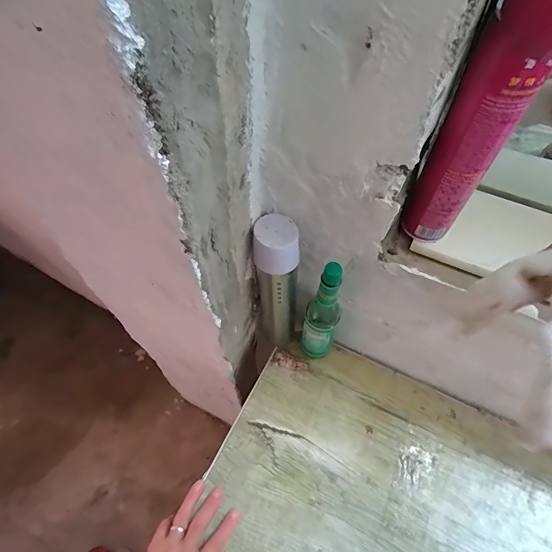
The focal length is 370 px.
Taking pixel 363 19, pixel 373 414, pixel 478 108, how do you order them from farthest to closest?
pixel 373 414
pixel 478 108
pixel 363 19

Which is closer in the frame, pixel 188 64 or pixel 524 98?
pixel 188 64

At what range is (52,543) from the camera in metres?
1.023

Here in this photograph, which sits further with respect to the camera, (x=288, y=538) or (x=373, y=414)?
(x=373, y=414)

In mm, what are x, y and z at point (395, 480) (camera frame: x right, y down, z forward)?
(166, 285, 521)

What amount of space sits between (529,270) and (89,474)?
4.220ft

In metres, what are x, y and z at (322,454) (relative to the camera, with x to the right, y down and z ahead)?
(0.067, 0.257, 0.541)

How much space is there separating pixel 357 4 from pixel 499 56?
0.099 meters

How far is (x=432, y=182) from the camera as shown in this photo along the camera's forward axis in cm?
34.5

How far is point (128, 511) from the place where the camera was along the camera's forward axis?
1.076 metres

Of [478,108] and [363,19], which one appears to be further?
[478,108]

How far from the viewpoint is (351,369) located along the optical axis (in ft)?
1.988

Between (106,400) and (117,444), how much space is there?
160 millimetres

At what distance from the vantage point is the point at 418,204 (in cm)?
37.7

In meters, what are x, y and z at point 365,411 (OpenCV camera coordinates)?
(0.137, 0.207, 0.572)

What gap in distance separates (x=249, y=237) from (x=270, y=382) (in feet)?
0.906

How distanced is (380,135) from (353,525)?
0.484 m

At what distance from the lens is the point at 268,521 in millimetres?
494

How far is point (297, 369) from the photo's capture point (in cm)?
60.8

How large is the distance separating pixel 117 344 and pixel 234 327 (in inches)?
42.52

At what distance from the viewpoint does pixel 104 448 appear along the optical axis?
3.885 feet

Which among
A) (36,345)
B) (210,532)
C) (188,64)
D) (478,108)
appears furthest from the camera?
(36,345)

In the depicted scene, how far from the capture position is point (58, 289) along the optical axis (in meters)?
1.353
